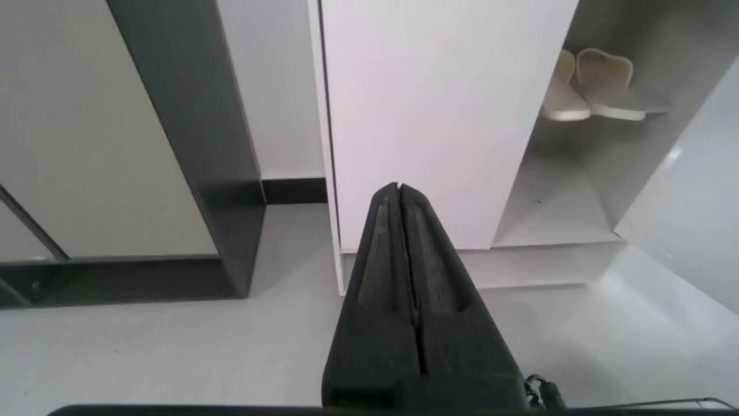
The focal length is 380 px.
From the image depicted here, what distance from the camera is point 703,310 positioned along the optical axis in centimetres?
79.1

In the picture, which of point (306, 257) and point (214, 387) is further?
point (306, 257)

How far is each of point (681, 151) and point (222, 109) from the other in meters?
0.768

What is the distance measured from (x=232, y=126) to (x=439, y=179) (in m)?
0.429

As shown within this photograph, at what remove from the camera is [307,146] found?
0.895 metres

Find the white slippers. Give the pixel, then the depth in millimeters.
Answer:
[601,84], 619 millimeters

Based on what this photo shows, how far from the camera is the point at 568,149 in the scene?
2.939 feet

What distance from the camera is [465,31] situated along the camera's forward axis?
42.5cm

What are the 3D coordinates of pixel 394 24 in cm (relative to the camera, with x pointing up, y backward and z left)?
(21.2, -41.7, -3.0)

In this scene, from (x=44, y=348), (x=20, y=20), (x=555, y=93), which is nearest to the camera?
(x=20, y=20)

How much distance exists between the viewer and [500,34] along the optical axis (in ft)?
1.405

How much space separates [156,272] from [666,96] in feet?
3.265

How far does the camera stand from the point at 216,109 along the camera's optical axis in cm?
66.6

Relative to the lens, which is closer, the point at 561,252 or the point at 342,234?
the point at 342,234

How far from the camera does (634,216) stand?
2.243 feet

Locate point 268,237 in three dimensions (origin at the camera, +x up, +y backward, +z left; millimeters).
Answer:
(-55, -915, 240)

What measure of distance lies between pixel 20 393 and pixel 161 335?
0.238m

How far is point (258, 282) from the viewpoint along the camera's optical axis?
0.836m
